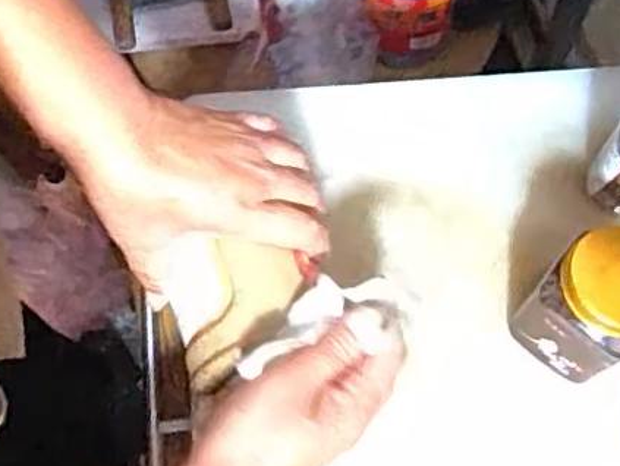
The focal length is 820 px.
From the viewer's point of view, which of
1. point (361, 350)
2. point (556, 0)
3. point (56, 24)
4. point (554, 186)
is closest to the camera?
point (56, 24)

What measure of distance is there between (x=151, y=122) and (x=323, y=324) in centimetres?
13.8

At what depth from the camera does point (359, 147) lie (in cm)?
60.4

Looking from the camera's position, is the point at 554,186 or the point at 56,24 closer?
the point at 56,24

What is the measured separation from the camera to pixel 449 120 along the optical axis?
0.609m

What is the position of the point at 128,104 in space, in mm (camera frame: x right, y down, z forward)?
(-90, -63, 403)

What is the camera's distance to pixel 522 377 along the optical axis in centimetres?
56.2

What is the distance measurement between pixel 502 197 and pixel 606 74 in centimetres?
13.8

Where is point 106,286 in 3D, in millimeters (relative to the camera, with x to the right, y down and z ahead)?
(-307, 81, 1237)

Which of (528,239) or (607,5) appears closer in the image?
(528,239)

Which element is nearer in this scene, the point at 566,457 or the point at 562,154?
the point at 566,457

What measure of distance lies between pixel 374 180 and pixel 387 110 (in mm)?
59

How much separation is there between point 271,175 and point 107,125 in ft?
0.322

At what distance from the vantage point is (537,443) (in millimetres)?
547

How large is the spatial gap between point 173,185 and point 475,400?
0.889ft

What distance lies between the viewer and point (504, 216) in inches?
23.20

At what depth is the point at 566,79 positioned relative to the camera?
24.75 inches

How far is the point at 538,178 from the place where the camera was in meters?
0.600

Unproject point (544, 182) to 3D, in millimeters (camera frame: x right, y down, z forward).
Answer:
(173, -37, 598)

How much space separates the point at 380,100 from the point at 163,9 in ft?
1.366

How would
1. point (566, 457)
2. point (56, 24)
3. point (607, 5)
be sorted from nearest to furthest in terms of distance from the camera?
point (56, 24) → point (566, 457) → point (607, 5)

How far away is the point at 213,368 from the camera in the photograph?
442mm

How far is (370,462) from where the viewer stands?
552mm
